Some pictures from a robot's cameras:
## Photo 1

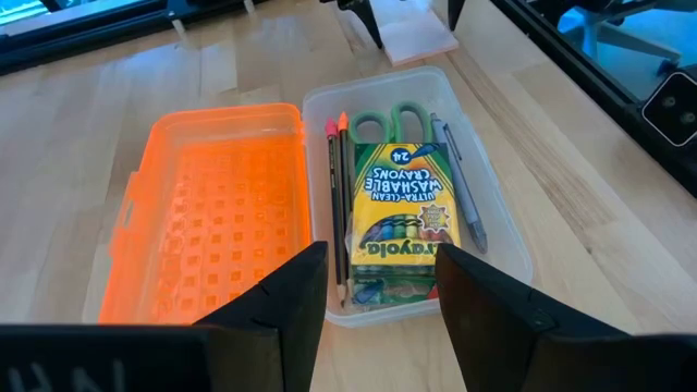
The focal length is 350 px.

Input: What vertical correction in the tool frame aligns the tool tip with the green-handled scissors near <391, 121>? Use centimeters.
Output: 1.1 cm up
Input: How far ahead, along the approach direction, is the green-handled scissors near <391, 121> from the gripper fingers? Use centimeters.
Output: About 24.5 cm
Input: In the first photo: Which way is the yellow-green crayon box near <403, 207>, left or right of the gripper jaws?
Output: Right
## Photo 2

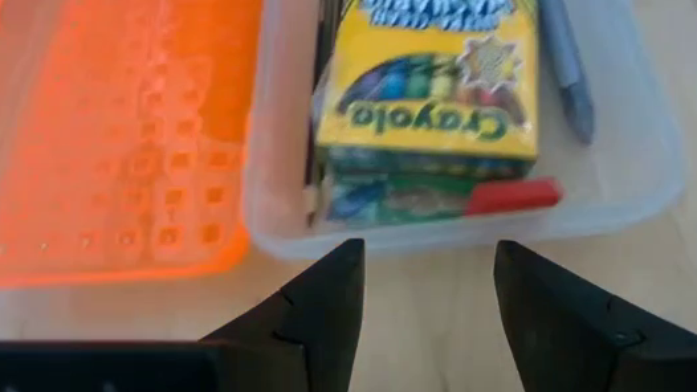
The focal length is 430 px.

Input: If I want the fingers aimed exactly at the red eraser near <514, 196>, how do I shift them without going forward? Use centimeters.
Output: 3.1 cm to the right and 0.4 cm up
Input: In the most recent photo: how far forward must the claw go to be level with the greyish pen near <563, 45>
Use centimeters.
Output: About 8.2 cm
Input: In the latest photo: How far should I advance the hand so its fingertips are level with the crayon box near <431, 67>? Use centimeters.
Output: About 5.3 cm
